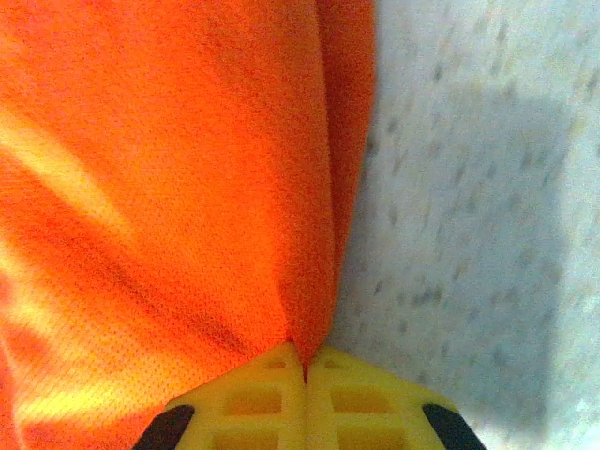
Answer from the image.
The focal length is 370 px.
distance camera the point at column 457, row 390 8.7 cm
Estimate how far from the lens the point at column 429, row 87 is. 8.1 cm
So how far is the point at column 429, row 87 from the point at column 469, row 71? 0.8 cm
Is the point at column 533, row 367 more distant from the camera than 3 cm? Yes
